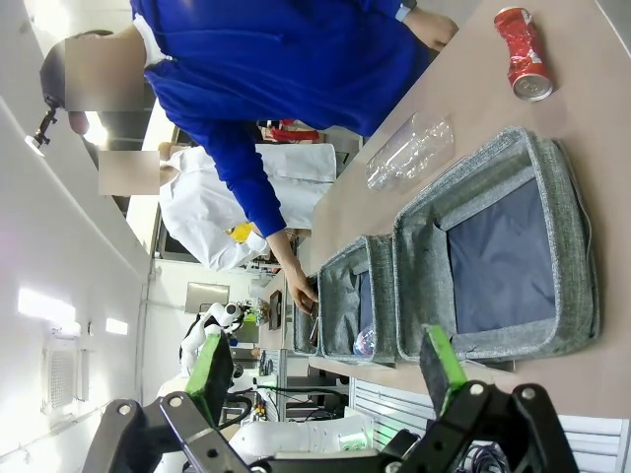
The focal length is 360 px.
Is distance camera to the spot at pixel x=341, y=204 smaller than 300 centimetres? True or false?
True

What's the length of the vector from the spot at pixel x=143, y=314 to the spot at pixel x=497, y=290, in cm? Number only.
556.2

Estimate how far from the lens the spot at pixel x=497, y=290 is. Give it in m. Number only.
0.407

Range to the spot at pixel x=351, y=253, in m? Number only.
0.722

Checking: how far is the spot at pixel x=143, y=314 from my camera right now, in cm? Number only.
502.8

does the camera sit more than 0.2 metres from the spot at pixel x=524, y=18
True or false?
True

